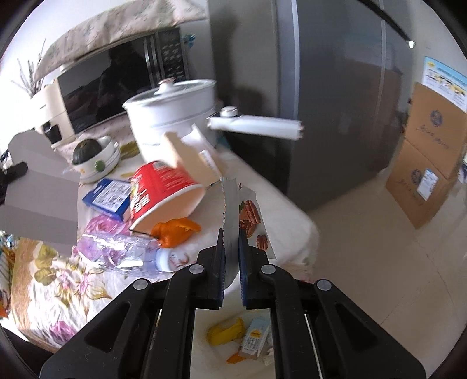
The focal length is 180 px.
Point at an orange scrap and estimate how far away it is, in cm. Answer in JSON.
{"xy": [175, 230], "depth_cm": 24.8}
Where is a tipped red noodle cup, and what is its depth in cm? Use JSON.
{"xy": [160, 198], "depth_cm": 24.2}
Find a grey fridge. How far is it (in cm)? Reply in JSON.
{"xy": [335, 102], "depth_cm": 36.4}
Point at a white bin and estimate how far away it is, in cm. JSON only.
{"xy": [233, 335], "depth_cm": 34.5}
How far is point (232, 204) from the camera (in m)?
0.119
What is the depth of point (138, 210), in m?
0.242
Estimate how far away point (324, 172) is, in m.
0.519
